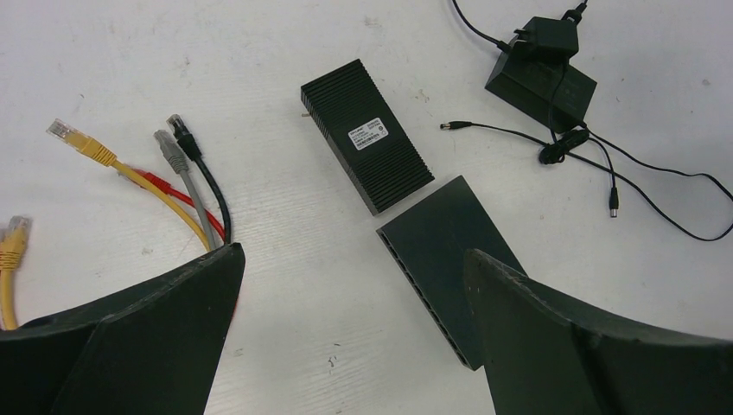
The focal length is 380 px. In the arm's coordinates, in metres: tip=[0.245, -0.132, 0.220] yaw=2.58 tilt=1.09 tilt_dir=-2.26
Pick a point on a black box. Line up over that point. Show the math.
Black box: pixel (388, 172)
Spot straight below the gripper: (311, 270)
Error right in the picture: about 0.067 m
Error up in the picture: about 0.092 m
Picture right, in the arm's axes = (cos(yaw), sin(yaw)) = (cos(2.58), sin(2.58)) = (-0.846, 0.533)
Picture up, in the arm's axes = (-sin(yaw), cos(yaw)) = (-0.533, -0.846)
Move = error right * picture right + error up * picture up = 0.067 * (-0.846, 0.533) + 0.092 * (-0.533, -0.846) = (-0.106, -0.042) m
Goal = tip + move = (0.245, -0.132) + (-0.106, -0.042) = (0.139, -0.174) m
Length of the move = sqrt((-0.106)^2 + (-0.042)^2) = 0.114 m
Already lined up (within 0.02 m)? 0.114 >= 0.02, so no
